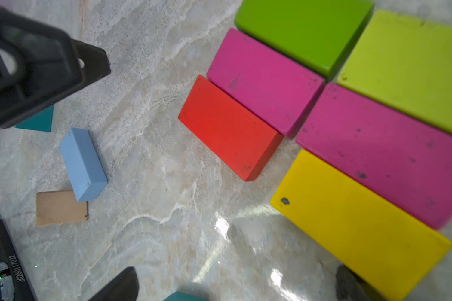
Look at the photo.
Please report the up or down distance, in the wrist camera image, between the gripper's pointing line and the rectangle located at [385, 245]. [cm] 2.5 up
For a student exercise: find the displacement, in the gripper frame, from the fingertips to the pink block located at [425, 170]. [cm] 6.8 to the right; 5.2 up; 0.3 forward
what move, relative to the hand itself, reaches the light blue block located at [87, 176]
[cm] 13.2 to the left; 0.0 up; 8.6 forward
